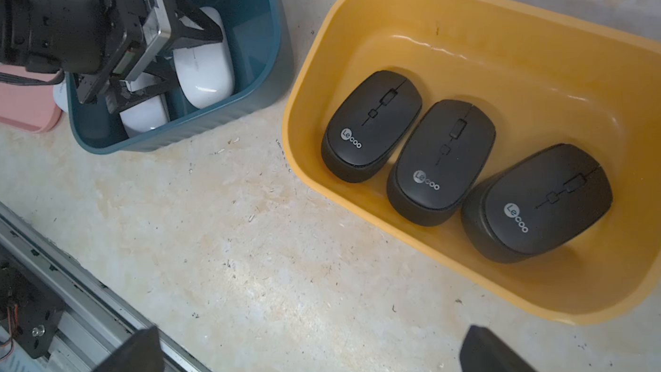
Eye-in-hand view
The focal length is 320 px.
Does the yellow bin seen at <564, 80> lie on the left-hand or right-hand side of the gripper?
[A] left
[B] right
B
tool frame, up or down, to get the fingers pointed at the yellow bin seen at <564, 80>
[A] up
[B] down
A
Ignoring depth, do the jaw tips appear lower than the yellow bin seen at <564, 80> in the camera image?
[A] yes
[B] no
A
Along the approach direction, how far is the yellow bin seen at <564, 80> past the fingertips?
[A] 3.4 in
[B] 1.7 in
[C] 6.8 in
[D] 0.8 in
C
